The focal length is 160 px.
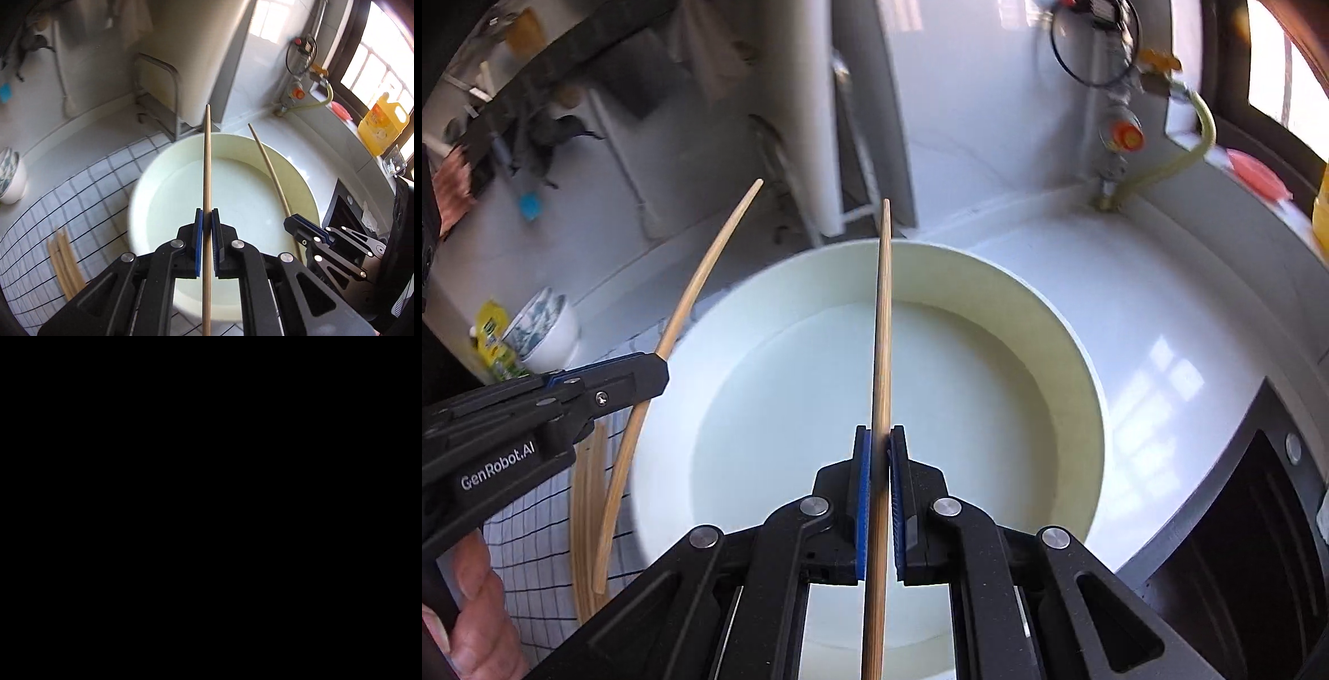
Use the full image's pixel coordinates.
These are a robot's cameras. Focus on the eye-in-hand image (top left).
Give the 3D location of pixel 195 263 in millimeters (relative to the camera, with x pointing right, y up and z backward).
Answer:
(-6, -45, -69)

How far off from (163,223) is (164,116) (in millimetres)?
255

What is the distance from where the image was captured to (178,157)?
0.259 metres

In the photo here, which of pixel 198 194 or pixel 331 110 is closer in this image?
pixel 198 194

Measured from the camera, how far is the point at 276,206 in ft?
0.892

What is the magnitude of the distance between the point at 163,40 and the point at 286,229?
369 mm

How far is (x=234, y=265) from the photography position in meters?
0.069

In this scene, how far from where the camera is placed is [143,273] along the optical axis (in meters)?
0.063

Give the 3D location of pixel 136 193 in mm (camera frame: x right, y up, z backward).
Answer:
(-88, -26, -184)

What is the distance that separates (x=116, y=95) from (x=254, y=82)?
1.200 feet

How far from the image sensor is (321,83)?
0.307 m

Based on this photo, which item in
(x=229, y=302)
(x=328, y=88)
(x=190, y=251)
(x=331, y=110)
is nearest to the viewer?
(x=190, y=251)

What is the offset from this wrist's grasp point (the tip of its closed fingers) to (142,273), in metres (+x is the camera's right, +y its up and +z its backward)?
(-0.031, -0.015, 0.068)

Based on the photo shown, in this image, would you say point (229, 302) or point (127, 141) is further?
point (127, 141)

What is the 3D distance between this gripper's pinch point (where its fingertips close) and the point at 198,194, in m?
0.130

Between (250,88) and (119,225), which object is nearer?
(119,225)

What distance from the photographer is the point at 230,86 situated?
0.892 ft

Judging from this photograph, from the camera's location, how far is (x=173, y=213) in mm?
235

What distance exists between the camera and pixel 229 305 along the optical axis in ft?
0.540

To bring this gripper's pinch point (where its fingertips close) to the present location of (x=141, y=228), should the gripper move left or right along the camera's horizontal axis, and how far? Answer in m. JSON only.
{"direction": "left", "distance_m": 0.087}

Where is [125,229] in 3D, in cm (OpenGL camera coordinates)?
(-13.4, -9.4, -22.8)

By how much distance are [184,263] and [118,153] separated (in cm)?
27.4

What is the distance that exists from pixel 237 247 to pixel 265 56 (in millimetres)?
356

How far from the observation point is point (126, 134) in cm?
34.2

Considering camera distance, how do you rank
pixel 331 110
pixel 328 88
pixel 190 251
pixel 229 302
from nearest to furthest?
pixel 190 251 < pixel 229 302 < pixel 328 88 < pixel 331 110

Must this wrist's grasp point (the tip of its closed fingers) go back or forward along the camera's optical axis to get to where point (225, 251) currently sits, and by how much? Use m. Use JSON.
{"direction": "back", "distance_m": 0.053}

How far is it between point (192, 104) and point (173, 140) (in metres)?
0.091
